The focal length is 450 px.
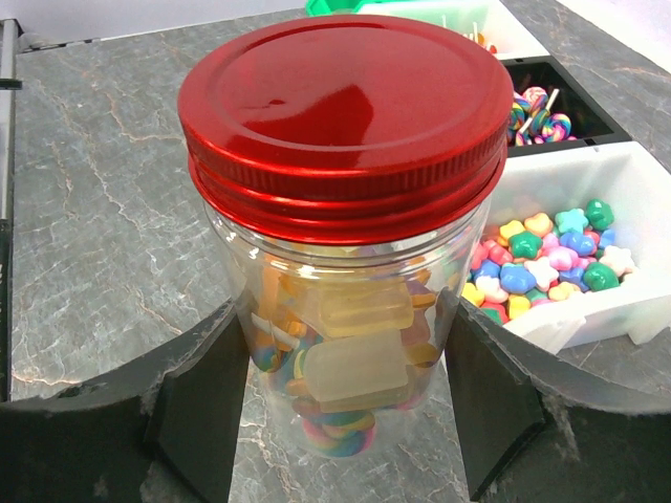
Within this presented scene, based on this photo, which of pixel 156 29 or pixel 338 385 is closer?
pixel 338 385

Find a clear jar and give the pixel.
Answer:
[352,346]

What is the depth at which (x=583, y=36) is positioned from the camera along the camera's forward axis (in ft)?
1.887

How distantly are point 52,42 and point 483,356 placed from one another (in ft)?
2.315

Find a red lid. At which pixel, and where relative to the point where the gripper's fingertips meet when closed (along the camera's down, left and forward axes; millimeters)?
[344,115], offset (-40, 3, -74)

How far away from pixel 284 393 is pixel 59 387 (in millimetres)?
235

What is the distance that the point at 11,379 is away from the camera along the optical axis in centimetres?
28.8

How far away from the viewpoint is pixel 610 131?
32.5 centimetres

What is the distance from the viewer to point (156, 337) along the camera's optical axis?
12.02 inches

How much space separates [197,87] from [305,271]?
0.039 meters

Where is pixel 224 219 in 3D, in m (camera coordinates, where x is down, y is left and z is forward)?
(-0.006, 0.019, 0.079)

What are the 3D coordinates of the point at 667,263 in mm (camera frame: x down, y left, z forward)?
(8, -223, 294)

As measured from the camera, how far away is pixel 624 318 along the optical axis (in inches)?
10.71

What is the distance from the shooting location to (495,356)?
0.092 metres

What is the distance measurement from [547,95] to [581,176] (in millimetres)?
105

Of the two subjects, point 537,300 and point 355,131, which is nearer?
point 355,131

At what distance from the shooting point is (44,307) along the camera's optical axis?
1.050 feet

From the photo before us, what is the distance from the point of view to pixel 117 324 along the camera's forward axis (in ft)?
1.024

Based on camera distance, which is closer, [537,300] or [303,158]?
[303,158]
